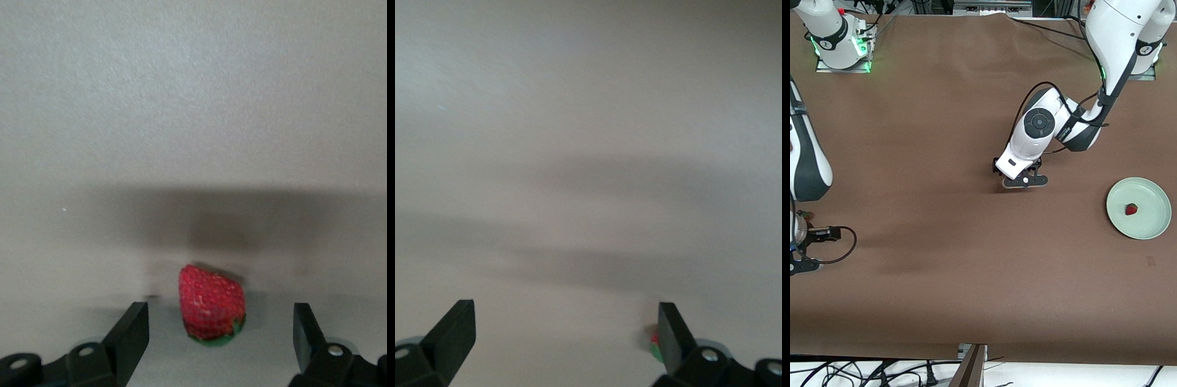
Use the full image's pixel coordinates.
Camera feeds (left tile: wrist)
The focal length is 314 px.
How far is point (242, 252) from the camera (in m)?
0.16
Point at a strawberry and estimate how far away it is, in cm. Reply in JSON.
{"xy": [212, 302], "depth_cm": 13.6}
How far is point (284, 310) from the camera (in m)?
0.17
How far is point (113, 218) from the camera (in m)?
0.15
